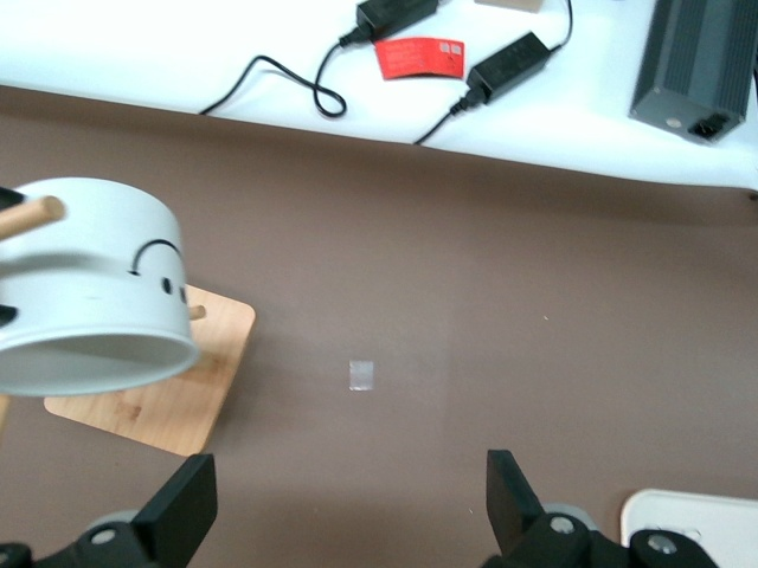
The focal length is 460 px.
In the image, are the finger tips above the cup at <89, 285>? no
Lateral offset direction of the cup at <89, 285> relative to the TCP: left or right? left
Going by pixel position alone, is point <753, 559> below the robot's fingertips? yes
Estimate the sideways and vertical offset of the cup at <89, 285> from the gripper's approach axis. 11.7 cm to the left and 6.1 cm up
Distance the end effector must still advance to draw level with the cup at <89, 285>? 3.8 cm
